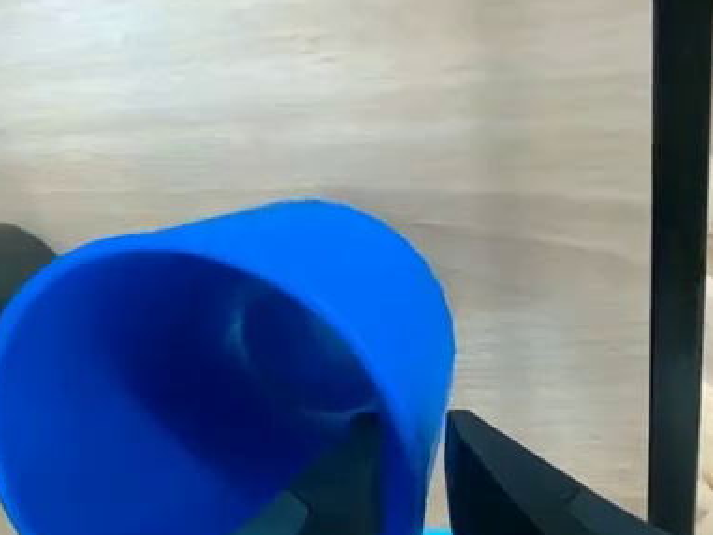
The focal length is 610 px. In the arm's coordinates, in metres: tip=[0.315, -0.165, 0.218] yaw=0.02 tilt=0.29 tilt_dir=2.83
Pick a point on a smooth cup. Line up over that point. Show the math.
Smooth cup: at (197, 347)
Spot straight below the gripper: (421, 435)
Error right in the image: about -0.065 m
Error up in the image: about 0.002 m
Image right, in the arm's axes = (cos(yaw), sin(yaw)) = (cos(0.02), sin(0.02)) = (1.000, 0.020)
Image up, in the arm's axes = (-sin(yaw), cos(yaw)) = (-0.020, 1.000)
Move = error right * image right + error up * image up = -0.065 * (1.000, 0.020) + 0.002 * (-0.020, 1.000) = (-0.065, 0.001) m
Goal = tip + move = (0.315, -0.165) + (-0.065, 0.001) = (0.250, -0.164) m
Length of the move = sqrt((-0.065)^2 + 0.001^2) = 0.065 m
Lined up before the move (within 0.02 m)? 0.065 >= 0.02, so no
